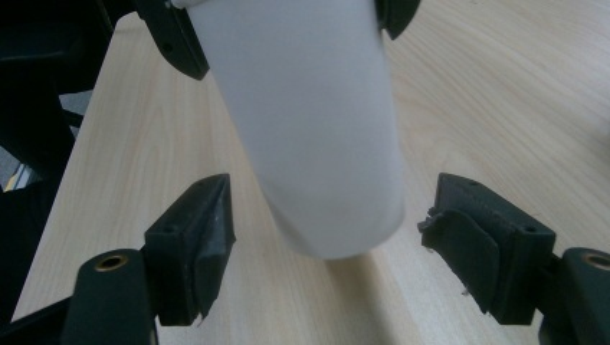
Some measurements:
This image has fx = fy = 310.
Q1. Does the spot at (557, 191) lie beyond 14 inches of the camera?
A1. No.

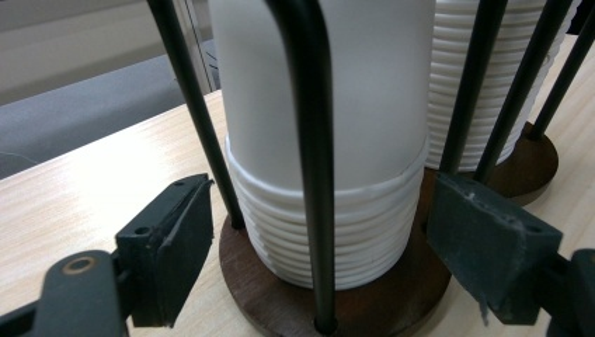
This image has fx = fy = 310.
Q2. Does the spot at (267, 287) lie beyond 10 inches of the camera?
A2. No.

